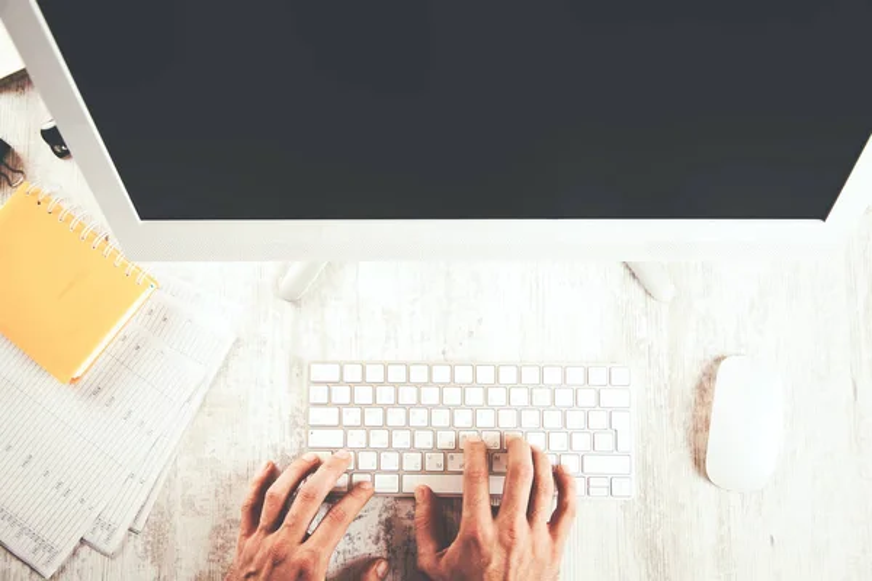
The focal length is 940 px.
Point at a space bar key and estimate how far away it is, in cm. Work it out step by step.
Position in the image: (446, 482)
Edges: (403, 481), (502, 484)
Apparent size = sqrt((502 - 403)^2 + (484 - 481)^2) = 99 px
Real size: about 8.5 cm
Depth = focal length * real size / apparent size = 940 * 8.5 / 99 = 80.7 cm
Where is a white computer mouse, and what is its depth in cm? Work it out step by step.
Position in the image: (744, 424)
Edges: (739, 490), (750, 358)
Apparent size = sqrt((750 - 739)^2 + (490 - 358)^2) = 132 px
Real size: about 11.3 cm
Depth = focal length * real size / apparent size = 940 * 11.3 / 132 = 80.5 cm
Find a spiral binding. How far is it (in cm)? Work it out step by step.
Position in the image: (87, 228)
Edges: (29, 183), (147, 278)
Apparent size = sqrt((147 - 29)^2 + (278 - 183)^2) = 151 px
Real size: about 13.4 cm
Depth = focal length * real size / apparent size = 940 * 13.4 / 151 = 83.4 cm
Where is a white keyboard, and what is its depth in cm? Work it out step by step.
Position in the image: (481, 405)
Edges: (310, 417), (632, 423)
Apparent size = sqrt((632 - 310)^2 + (423 - 417)^2) = 322 px
Real size: about 27.9 cm
Depth = focal length * real size / apparent size = 940 * 27.9 / 322 = 81.4 cm
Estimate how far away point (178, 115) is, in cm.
63.3
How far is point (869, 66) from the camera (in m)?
0.607
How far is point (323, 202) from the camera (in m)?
0.677
